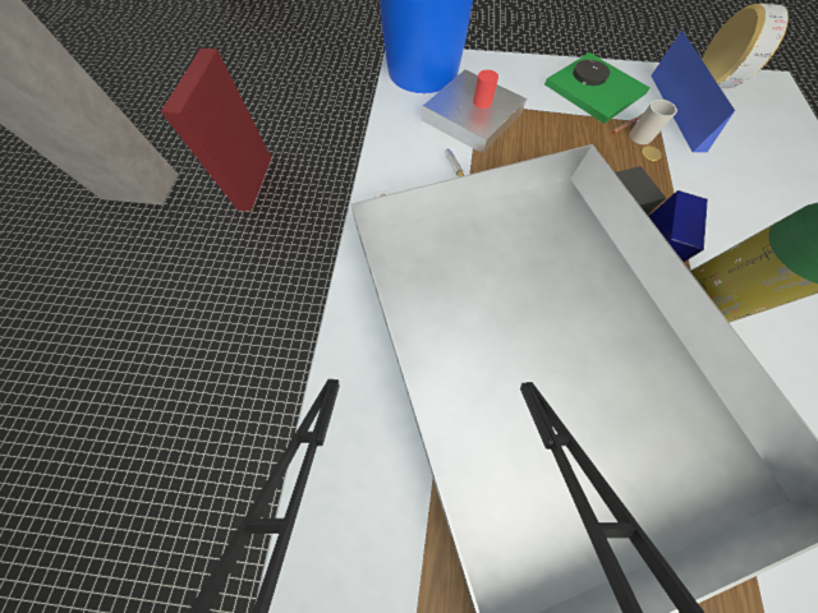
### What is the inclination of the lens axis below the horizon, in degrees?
approximately 68 deg

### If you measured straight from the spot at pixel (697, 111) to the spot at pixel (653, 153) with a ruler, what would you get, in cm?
approximately 7.4cm

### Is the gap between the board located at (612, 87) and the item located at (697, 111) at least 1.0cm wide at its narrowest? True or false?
true

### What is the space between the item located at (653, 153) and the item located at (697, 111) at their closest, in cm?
approximately 4.3cm

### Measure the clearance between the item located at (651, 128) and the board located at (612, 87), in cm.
approximately 3.1cm

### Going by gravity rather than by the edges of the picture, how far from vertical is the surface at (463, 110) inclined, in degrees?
approximately 90 deg

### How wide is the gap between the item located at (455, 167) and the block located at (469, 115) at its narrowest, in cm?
approximately 2.6cm

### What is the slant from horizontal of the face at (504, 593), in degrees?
approximately 0 deg

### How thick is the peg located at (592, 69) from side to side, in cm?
approximately 4.9cm

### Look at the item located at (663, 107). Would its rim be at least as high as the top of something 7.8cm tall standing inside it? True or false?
false

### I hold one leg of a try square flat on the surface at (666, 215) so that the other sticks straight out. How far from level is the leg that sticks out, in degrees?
approximately 0 deg

